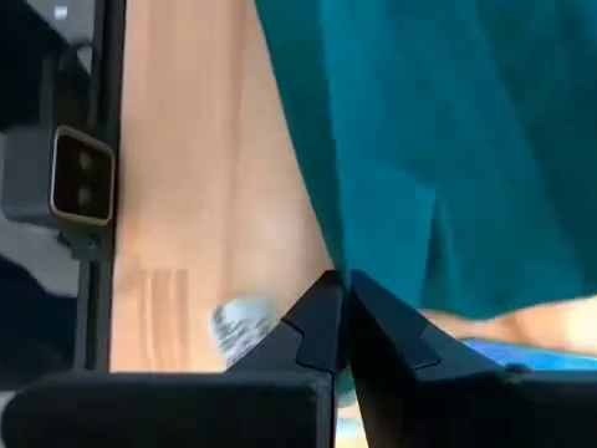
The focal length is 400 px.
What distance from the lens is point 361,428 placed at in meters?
0.21

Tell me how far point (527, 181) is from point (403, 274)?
3.14 inches

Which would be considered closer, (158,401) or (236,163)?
(158,401)

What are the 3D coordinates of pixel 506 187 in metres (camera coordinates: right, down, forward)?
(0.105, -0.018, 0.197)

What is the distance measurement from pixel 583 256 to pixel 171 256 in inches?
8.55

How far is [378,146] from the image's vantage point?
20.4 cm

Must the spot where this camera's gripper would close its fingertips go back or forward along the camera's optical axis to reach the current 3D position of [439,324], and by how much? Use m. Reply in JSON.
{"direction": "forward", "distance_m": 0.100}

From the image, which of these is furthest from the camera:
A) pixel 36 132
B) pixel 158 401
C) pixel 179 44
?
pixel 179 44

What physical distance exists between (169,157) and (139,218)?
3.9cm

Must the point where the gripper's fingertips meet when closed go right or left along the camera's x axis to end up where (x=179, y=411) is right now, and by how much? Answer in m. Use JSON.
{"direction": "left", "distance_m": 0.025}

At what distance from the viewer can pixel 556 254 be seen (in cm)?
19.4

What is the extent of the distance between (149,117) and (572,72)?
22.8 cm

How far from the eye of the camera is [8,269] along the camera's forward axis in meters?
0.24

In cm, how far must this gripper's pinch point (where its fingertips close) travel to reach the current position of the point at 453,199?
11.4

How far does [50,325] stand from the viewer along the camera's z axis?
0.23 metres

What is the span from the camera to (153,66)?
0.811ft

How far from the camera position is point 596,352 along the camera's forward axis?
202 mm

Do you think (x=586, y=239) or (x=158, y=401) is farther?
(x=586, y=239)

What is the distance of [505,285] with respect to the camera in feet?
0.65

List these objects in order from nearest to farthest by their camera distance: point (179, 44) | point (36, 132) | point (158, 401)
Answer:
point (158, 401)
point (36, 132)
point (179, 44)

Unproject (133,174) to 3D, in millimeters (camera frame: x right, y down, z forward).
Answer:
(-96, -29, 240)

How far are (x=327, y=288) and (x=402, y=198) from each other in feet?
0.40

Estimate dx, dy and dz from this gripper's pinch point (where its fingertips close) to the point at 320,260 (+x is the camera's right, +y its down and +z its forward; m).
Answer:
(-0.003, 0.001, 0.115)

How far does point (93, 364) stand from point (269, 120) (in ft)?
0.56

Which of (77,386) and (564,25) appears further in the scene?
(564,25)

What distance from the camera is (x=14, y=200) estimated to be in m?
0.18

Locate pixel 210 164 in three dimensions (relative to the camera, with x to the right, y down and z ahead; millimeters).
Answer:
(-51, -34, 236)
